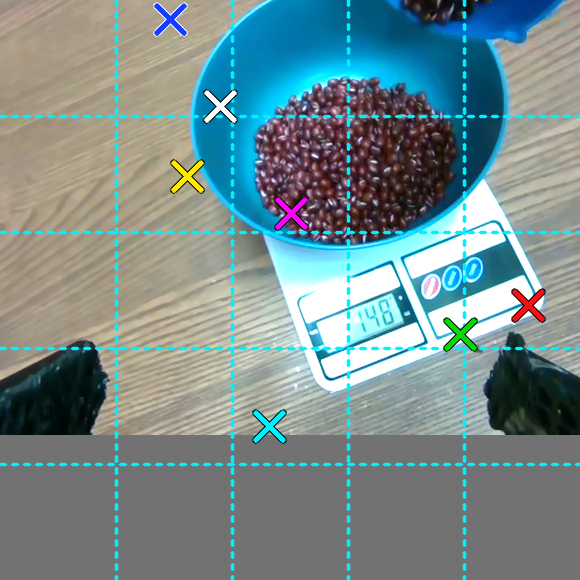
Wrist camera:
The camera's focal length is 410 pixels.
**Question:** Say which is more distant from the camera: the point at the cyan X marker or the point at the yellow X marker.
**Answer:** point at the yellow X marker

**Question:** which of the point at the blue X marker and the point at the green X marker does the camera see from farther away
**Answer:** point at the blue X marker

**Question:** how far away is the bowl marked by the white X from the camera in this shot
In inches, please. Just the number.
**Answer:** 10.1

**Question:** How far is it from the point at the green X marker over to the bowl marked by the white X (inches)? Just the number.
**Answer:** 8.1

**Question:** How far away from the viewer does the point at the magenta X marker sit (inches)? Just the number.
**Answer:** 10.1

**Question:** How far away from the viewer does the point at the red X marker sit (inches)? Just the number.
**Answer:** 9.8

